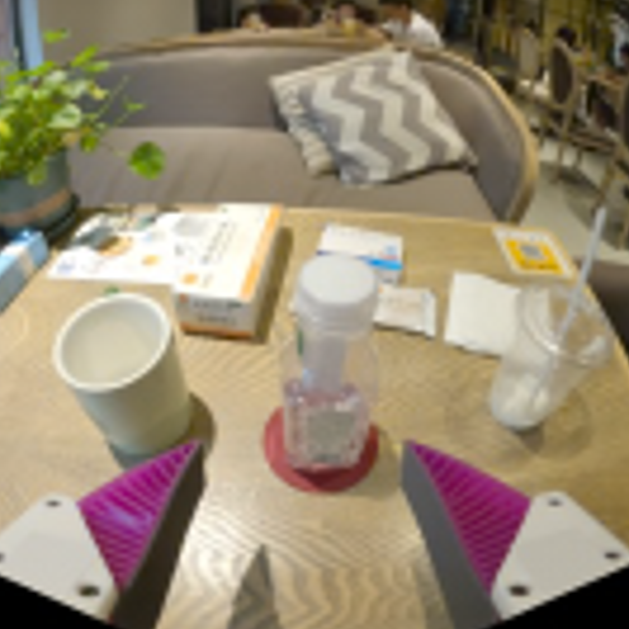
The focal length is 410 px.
Q1. How far is pixel (579, 290) located from pixel (385, 602) in centimetres?
A1. Roughly 25.4 centimeters.

Q2. distance camera pixel (385, 602)
Answer in centimetres.
A2. Roughly 22.2 centimeters.

Q3. How far apart, point to point, are pixel (527, 394) and pixel (413, 300) in centimetres?
A3. Roughly 17.5 centimeters.

Q4. How far off is pixel (579, 290) from whoever took this picture in centimetres?
A4. Roughly 25.3 centimeters.

Q5. What's the camera depth reading for pixel (527, 394) in centimetres?
A5. Roughly 28.6 centimeters.

Q6. Distance, pixel (328, 120) to pixel (125, 35) in centimetres?
A6. Roughly 172.6 centimeters.

Q7. Report the depth value at pixel (153, 7). Answer in centimetres.
A7. Roughly 197.8 centimeters.

Q8. I'd like the distance from the camera to pixel (413, 300). Answer in centimetres.
A8. Roughly 43.0 centimeters.

